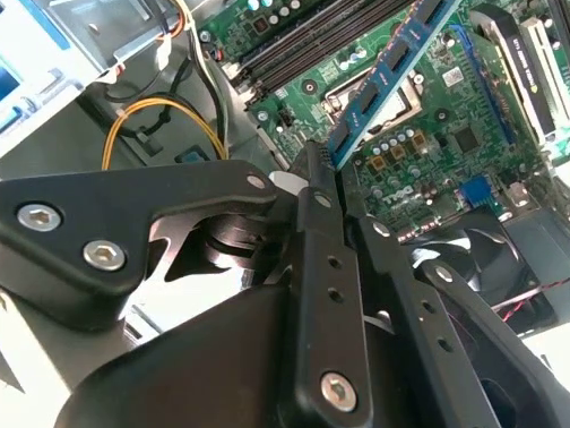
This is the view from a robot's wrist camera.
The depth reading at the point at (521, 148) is 325 mm.
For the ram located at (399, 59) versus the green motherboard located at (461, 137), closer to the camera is the ram.
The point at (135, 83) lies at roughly 351 mm from the camera.
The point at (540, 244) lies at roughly 315 mm from the camera.
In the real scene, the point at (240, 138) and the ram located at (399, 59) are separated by 235 mm, point to point.
